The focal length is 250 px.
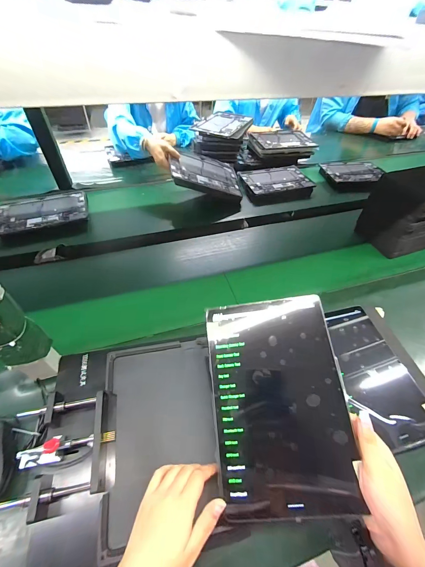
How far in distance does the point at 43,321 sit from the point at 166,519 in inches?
15.84

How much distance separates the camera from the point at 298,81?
265mm

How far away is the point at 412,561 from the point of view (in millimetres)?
247

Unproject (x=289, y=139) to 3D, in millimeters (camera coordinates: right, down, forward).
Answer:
(334, -625, 1086)

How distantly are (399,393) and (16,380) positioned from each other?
694 millimetres

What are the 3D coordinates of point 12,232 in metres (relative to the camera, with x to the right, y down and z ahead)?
(-0.563, -0.144, 0.705)

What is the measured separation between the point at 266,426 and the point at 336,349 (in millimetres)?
279

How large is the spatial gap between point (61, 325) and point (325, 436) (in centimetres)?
50.6

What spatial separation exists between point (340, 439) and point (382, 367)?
0.253 metres

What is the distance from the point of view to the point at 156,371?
1.554 ft

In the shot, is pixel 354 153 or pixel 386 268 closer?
pixel 386 268

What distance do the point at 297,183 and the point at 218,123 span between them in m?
0.389

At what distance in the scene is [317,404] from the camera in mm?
317

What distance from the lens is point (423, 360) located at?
0.551 metres

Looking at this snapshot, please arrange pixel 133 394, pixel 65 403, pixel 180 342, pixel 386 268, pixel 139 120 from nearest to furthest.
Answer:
pixel 65 403 < pixel 133 394 < pixel 180 342 < pixel 386 268 < pixel 139 120

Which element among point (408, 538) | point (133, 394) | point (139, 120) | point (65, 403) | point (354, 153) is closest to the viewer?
point (408, 538)

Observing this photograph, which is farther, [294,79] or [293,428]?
[293,428]

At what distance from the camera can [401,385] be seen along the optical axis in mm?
473

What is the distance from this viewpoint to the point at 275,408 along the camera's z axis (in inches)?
12.65

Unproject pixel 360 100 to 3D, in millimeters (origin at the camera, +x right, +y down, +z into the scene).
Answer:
(862, -1068, 1460)

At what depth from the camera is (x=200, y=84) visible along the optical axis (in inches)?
9.56

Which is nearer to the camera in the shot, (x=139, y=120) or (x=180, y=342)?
(x=180, y=342)

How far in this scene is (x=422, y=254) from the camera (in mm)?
739
